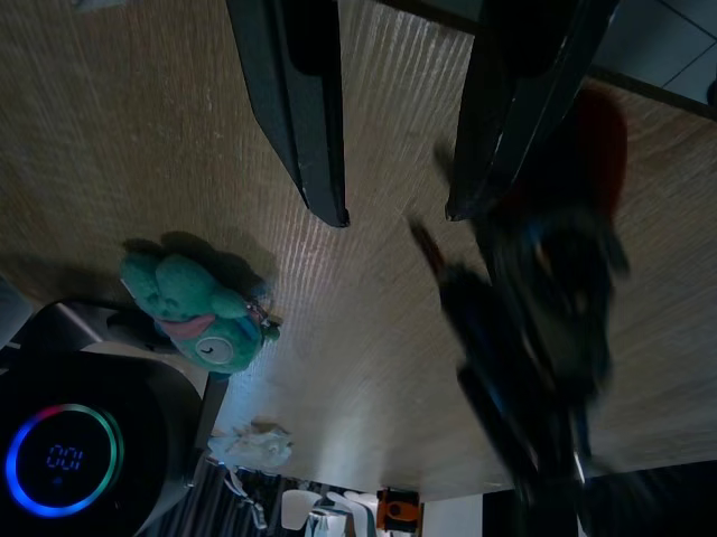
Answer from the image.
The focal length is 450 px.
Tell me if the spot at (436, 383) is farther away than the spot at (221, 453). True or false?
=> false
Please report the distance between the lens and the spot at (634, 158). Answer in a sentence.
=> It's roughly 17 centimeters from the lens.
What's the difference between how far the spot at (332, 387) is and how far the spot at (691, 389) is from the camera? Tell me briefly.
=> 10 centimeters behind.
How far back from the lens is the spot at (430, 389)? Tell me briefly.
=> 41 centimeters from the camera.
